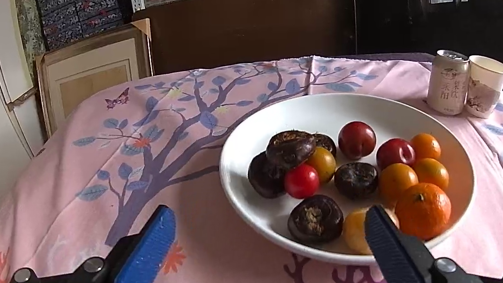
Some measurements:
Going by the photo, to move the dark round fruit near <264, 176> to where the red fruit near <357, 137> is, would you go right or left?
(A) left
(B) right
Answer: (B)
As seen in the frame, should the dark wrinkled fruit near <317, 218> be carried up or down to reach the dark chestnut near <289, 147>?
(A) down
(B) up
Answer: (B)
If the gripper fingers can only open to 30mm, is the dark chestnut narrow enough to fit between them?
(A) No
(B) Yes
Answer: (A)
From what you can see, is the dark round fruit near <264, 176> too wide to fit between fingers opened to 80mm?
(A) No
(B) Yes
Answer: (A)
